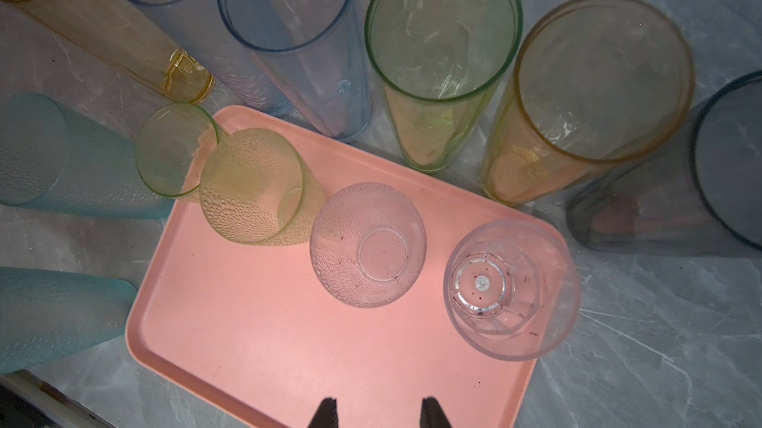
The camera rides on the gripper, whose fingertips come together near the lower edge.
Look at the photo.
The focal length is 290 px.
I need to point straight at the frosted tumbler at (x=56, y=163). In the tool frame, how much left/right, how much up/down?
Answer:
232 millimetres left / 48 millimetres up.
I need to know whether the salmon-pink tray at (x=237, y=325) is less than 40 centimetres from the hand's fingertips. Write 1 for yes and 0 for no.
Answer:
1
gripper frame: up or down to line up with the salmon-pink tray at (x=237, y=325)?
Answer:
Down.
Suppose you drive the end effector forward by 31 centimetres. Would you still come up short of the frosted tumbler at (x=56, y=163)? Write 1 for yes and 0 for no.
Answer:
0
